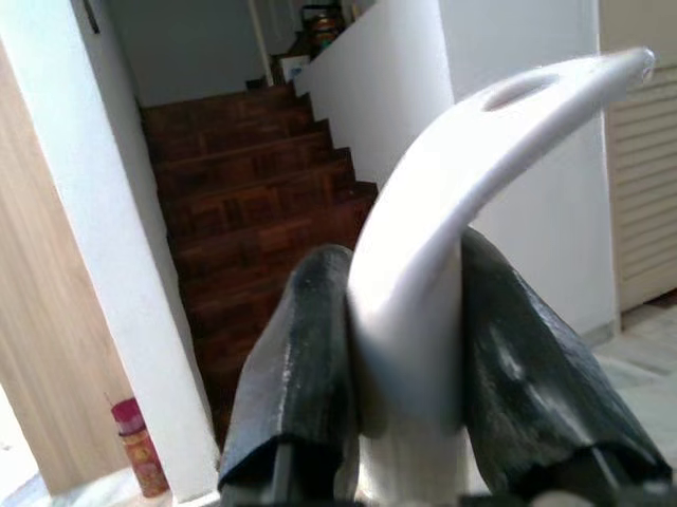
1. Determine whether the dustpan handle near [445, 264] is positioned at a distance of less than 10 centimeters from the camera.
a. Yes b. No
a. Yes
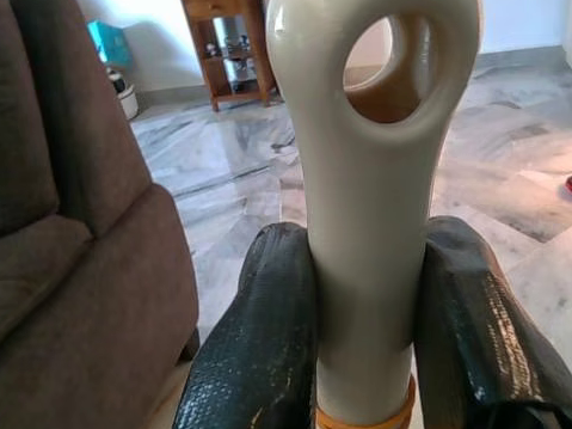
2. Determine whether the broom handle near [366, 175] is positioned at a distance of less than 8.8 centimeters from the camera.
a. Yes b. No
a. Yes
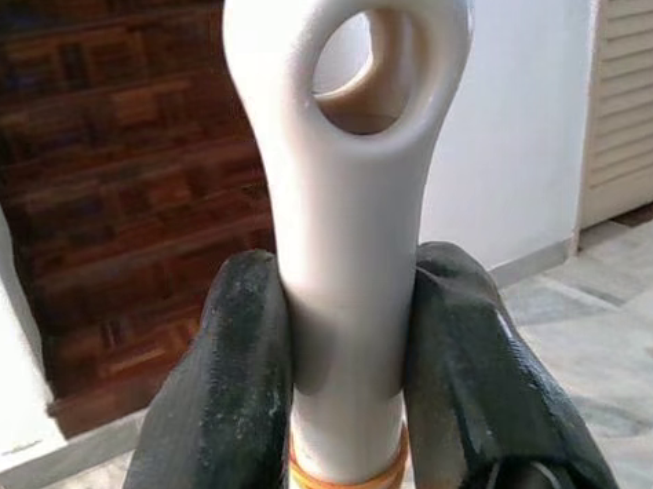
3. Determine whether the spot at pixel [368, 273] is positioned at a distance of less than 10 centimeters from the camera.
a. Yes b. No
a. Yes
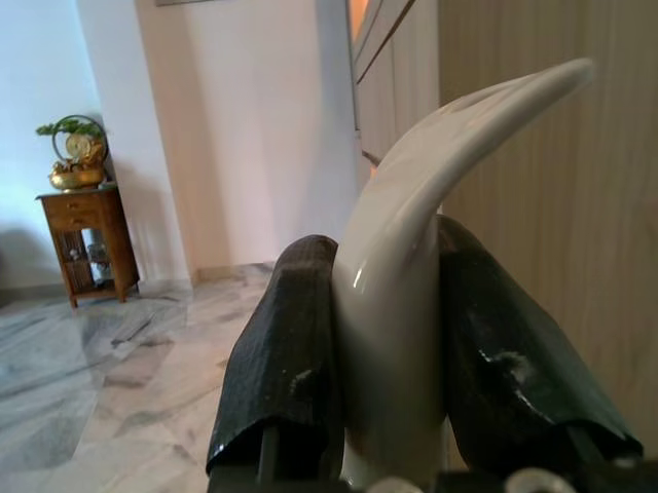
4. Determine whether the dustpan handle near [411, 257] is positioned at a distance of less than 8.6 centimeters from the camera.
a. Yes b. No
a. Yes
